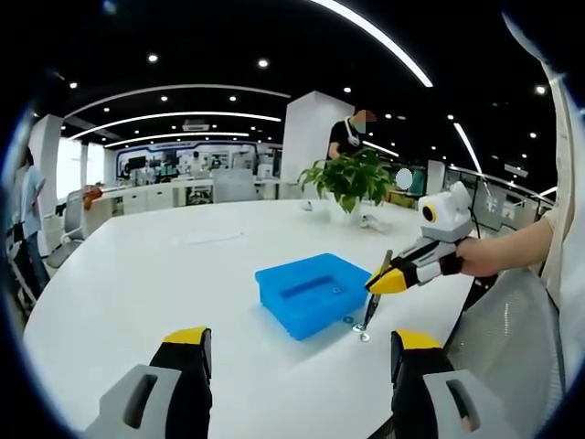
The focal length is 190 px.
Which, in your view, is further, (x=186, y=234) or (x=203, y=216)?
(x=203, y=216)

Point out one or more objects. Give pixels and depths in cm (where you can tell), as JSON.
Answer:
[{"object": "forearm", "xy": [512, 251]}, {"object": "tweezers", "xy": [370, 310], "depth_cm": 24.4}]

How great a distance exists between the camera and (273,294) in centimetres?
24.8

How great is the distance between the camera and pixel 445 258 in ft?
0.656

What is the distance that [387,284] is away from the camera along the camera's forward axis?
22.2 cm

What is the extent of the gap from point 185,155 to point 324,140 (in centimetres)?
360.8

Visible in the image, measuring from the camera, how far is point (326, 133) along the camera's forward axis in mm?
2815

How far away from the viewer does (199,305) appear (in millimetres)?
268

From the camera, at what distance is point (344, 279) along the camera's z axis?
35.9cm

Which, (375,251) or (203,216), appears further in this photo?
(203,216)

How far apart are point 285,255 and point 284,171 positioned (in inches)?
126.43

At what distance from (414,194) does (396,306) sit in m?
1.616

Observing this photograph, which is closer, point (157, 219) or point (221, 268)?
point (221, 268)

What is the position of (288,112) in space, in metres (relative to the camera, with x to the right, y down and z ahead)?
(-0.301, -2.484, 3.200)

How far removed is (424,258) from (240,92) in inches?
168.65

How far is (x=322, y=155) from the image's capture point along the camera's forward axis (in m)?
2.905

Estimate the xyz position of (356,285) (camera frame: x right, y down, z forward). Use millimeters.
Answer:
(97, 86, 335)

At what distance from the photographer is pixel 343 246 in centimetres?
57.8
